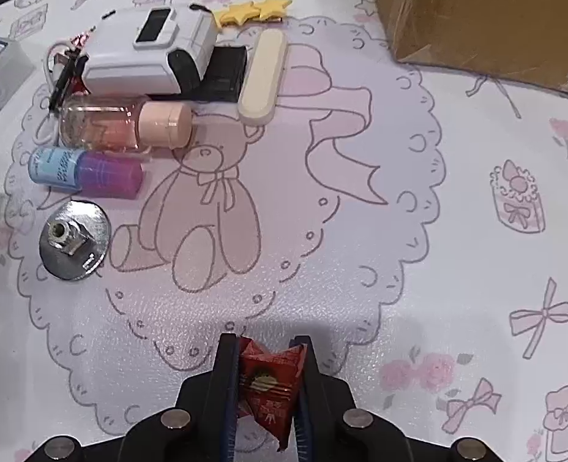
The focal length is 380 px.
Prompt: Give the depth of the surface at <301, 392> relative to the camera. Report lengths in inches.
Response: It's 3.6 in away.

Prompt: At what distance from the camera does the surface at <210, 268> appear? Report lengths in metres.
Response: Estimated at 0.160 m.

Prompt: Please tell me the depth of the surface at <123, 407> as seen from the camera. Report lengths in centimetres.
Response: I'd say 13.3 cm.

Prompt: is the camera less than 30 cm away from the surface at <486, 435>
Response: Yes.

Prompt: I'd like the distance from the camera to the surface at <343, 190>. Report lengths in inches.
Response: 6.7 in from the camera.

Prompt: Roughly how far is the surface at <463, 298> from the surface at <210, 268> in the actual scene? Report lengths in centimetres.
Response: Approximately 11.5 cm.

